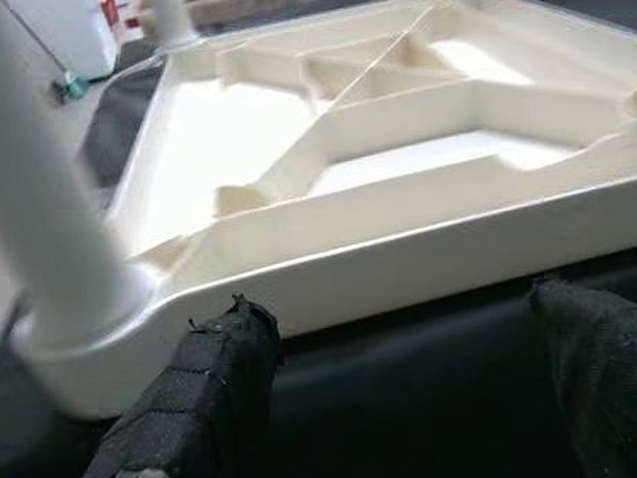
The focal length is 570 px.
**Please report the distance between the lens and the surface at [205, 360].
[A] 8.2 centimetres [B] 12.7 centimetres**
[A] 8.2 centimetres

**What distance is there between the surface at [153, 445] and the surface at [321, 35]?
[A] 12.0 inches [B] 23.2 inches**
[B] 23.2 inches

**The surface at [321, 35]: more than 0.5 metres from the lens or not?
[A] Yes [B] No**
[A] Yes

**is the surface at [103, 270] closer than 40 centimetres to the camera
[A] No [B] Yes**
[B] Yes

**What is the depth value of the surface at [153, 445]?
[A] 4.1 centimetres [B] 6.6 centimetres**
[B] 6.6 centimetres

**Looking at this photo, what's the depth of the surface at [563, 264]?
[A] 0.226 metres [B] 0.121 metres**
[A] 0.226 metres

